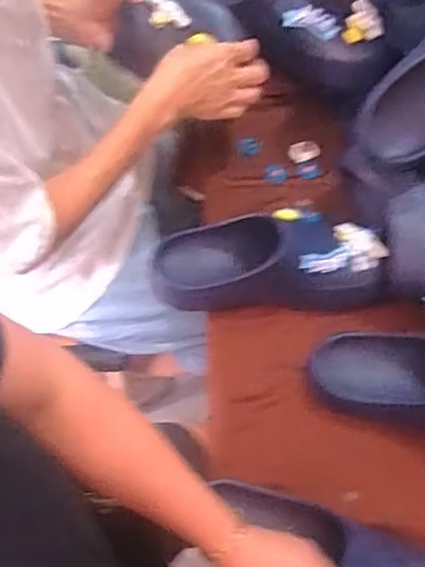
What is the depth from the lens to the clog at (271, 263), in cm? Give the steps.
Edges: (154, 262), (388, 259)
Actual size across the line of sight: about 26.3 cm
Apparent size = sqrt((388 - 154)^2 + (262 - 259)^2) = 234 px
Focal length: about 600 px
Distance from the camera = focal length * actual size / apparent size = 600 * 26.3 / 234 = 67.4 cm
